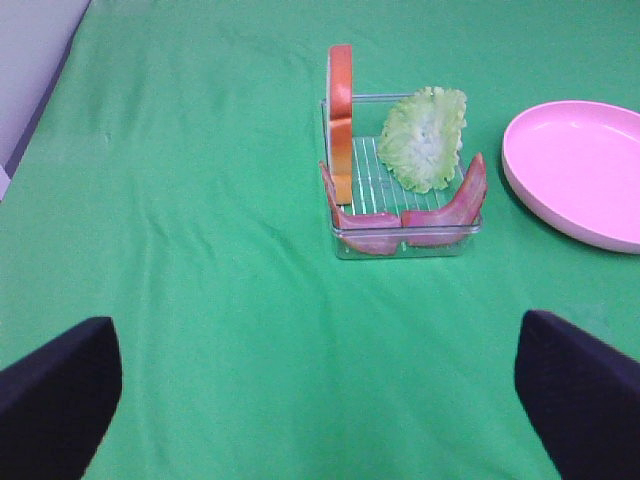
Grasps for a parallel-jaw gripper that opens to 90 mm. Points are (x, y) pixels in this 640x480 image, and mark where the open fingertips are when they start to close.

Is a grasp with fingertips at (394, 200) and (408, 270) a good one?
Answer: Yes

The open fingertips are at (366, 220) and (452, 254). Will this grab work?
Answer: No

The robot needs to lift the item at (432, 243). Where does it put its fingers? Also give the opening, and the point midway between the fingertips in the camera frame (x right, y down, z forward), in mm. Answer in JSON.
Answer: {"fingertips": [[392, 207], [399, 260]], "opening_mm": 64, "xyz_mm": [73, 14, 463]}

